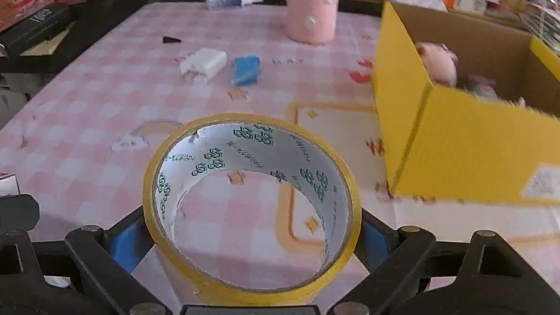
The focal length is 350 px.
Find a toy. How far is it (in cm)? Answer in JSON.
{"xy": [438, 57], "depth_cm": 32.8}
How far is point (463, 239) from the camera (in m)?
0.254
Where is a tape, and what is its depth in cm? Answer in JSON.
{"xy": [239, 141], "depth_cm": 14.8}
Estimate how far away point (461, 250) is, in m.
0.076
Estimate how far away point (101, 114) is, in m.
0.403
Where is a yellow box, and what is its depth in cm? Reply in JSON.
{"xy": [453, 143], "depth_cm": 24.9}
